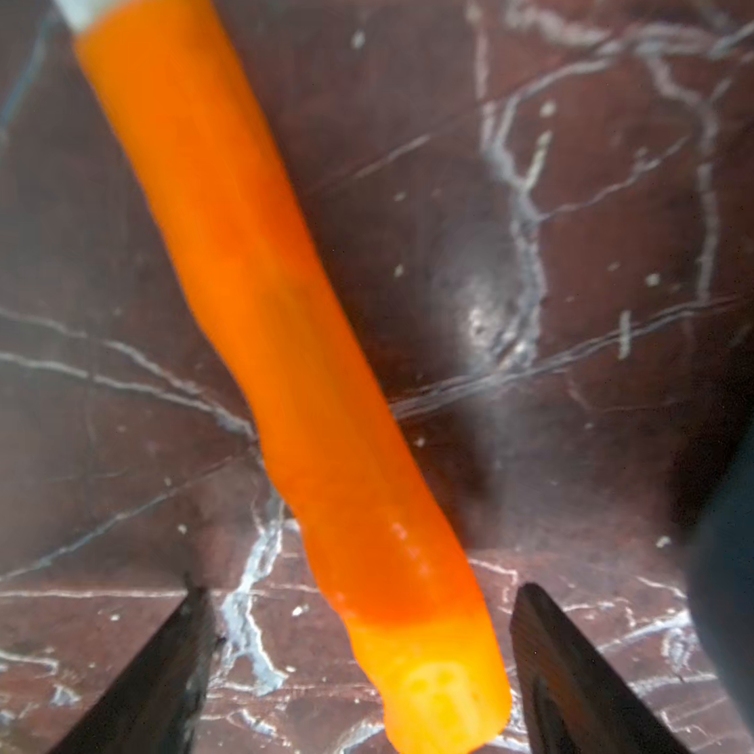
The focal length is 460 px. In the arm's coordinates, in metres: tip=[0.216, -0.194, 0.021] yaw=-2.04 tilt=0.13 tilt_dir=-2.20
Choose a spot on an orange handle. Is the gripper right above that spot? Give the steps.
Orange handle: at (390, 569)
Going straight down, the gripper lands at: (365, 605)
Error right in the image: about 0.003 m
Error up in the image: about 0.023 m
Image right, in the arm's axes = (cos(yaw), sin(yaw)) = (cos(-2.04), sin(-2.04)) = (-0.452, -0.892)
Image up, in the arm's axes = (-sin(yaw), cos(yaw)) = (0.892, -0.452)
Move = error right * image right + error up * image up = 0.003 * (-0.452, -0.892) + 0.023 * (0.892, -0.452) = (0.019, -0.013) m
New position = tip + move = (0.216, -0.194) + (0.019, -0.013) = (0.235, -0.207) m
Length of the move = sqrt(0.019^2 + (-0.013)^2) = 0.023 m
Lined up (within 0.02 m)? 0.023 >= 0.02, so no
